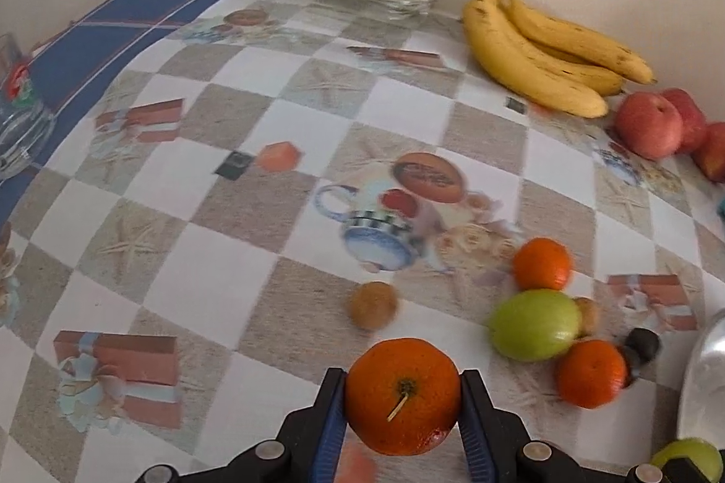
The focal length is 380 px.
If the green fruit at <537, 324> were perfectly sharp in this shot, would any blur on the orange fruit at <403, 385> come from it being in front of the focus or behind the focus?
in front of the focus

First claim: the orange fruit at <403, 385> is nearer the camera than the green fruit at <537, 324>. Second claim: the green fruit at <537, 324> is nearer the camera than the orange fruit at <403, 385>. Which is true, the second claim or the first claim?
the first claim

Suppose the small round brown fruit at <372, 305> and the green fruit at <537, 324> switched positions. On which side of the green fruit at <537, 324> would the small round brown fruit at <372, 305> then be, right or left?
right

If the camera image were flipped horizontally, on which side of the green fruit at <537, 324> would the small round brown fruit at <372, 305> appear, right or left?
right

